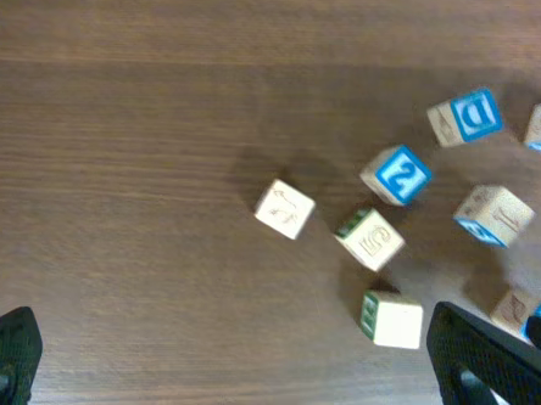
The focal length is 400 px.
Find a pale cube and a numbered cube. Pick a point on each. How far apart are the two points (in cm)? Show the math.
Pale cube: pixel (283, 209), depth ≈ 26.8 cm
Numbered cube: pixel (464, 118), depth ≈ 26.8 cm
Difference in the image plane ≈ 13.9 cm
Depth difference = 26.8 − 26.8 = 0.0 cm
Total distance = √(difference in the image plane² + depth difference²) = √(13.9² + 0.0²) = 13.9 cm
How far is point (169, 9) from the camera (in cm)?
29.9
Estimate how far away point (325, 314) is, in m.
0.298
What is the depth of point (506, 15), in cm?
30.1
